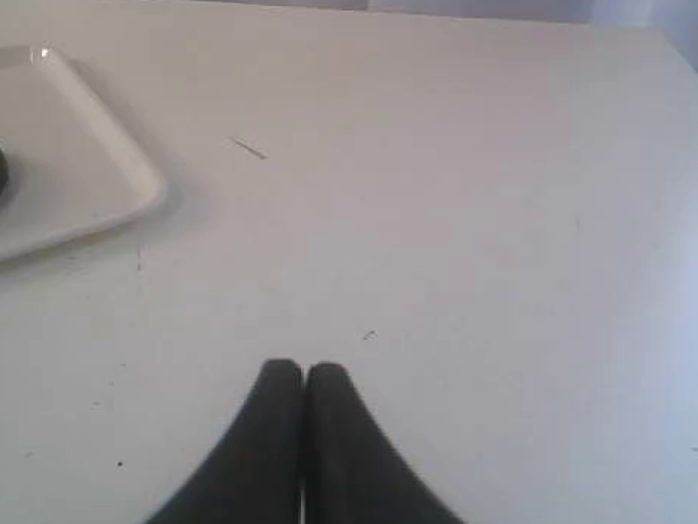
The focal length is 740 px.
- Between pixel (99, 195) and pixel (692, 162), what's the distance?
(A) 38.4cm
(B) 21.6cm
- A
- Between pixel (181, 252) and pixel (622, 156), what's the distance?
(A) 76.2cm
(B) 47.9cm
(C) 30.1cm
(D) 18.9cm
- C
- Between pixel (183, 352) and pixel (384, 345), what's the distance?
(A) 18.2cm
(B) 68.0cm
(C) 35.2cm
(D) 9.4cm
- D
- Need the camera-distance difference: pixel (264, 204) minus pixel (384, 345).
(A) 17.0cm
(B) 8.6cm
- B
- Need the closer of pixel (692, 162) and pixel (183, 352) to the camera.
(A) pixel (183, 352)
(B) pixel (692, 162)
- A
